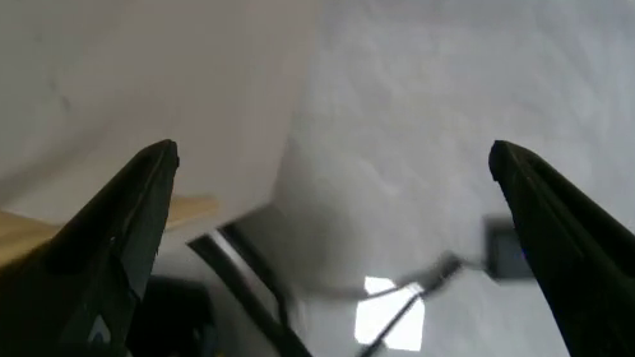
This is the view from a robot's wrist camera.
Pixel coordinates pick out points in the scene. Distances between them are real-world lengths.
**Question:** From the point at (452, 145), how far is the point at (406, 86)? Tell me briefly.
**Answer:** Straight line: 142 mm.

**Question:** What depth would a depth sensor at the camera report for the point at (531, 323)? Tell me briefly.
**Answer:** It's roughly 784 mm from the lens.

**Question:** Distance of the point at (520, 281) from the lens? Tell me briefly.
**Answer:** Somewhere near 747 mm.

**Question:** Could you estimate how far the point at (443, 283) is from the camera? Tell me briefly.
**Answer:** Close to 793 mm.

**Question:** The point at (288, 268) closer than 2000 mm to the lens? (Y/N)
**Answer:** Y

**Question:** What's the depth of the point at (406, 86) in this frame? Tell me briefly.
**Answer:** Its depth is about 795 mm.

